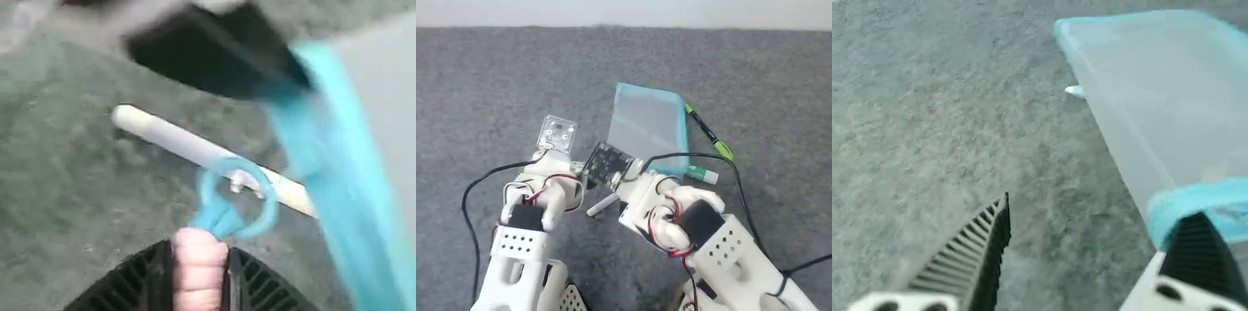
When pixel [84, 130] and pixel [136, 16] are compared by distance to the camera, the closer is pixel [136, 16].
The estimated depth of pixel [294, 231] from the camera is 0.24 m.
Of pixel [252, 266] and pixel [143, 159], the one with the larger depth is pixel [143, 159].
The camera sees pixel [91, 251] at a depth of 0.23 m.
